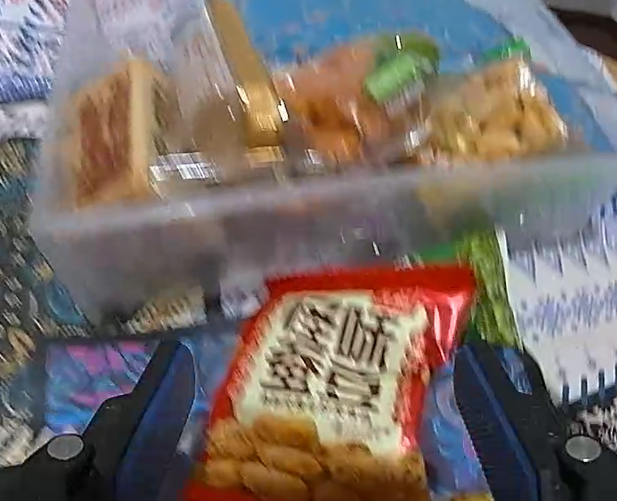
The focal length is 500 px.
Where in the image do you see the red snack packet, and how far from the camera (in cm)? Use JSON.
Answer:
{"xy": [334, 387], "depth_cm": 14.2}

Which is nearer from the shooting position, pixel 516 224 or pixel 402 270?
pixel 402 270

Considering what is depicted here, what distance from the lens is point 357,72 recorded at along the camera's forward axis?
7.23 inches

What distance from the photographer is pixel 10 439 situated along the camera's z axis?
0.157 meters

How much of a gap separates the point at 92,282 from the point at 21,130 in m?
0.145

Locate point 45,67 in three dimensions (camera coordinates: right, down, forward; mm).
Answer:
(-170, -114, 273)

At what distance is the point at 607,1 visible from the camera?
1672 mm

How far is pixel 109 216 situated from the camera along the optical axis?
13.9 cm

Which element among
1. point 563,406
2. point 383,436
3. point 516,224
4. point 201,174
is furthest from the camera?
point 516,224

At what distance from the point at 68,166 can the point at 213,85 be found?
58mm

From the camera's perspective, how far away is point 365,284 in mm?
166

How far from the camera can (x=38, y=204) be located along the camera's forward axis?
0.442 feet

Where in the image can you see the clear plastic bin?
(326,216)

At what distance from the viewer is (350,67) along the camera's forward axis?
186 mm

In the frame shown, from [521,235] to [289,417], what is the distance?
14.7 centimetres

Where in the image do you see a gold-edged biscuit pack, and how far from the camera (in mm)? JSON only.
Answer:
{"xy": [244, 78], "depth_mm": 162}

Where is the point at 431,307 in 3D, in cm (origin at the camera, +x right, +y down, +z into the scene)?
(3.9, 1.8, 15.3)

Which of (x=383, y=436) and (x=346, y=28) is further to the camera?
(x=346, y=28)

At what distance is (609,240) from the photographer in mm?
245

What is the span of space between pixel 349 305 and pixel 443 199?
53 mm
